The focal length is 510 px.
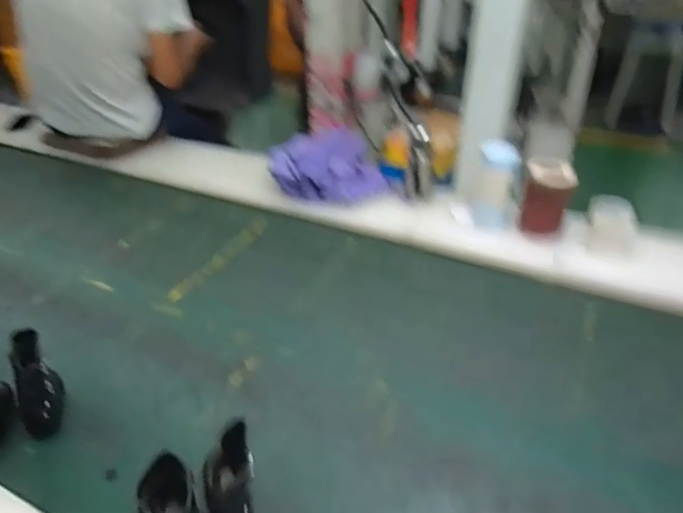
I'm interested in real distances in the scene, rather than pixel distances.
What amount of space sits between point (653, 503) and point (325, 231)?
2.899 ft

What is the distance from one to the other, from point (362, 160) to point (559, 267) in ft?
2.00

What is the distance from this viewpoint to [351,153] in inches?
57.17

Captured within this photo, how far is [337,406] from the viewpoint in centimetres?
84.5

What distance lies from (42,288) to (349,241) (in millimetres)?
696

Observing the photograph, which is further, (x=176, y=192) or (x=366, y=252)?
(x=176, y=192)

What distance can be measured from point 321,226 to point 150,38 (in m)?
0.81

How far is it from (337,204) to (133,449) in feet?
2.43

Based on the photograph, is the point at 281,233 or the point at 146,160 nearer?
the point at 281,233

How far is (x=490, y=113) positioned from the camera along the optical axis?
1.26m

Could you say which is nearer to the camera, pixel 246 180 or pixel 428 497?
pixel 428 497

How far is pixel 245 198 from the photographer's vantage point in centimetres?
140.1

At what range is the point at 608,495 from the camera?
71.7cm

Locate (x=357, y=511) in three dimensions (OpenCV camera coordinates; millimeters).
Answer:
(21, 341, 686)

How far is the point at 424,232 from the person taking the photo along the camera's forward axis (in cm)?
127.6

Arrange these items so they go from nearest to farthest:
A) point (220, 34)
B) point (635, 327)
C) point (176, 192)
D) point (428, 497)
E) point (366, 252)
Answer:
1. point (428, 497)
2. point (635, 327)
3. point (366, 252)
4. point (176, 192)
5. point (220, 34)

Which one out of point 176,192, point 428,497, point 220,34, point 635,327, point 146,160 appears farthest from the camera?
point 220,34

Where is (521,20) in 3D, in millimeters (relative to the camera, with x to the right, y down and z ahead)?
(398, -522, 1133)

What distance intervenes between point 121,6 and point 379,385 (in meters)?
1.31

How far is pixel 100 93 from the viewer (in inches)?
60.83

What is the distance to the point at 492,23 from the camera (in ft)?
3.76

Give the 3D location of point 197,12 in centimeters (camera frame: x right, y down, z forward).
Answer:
(-45.5, -77.1, 161.7)

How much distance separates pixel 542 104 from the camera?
7.508ft
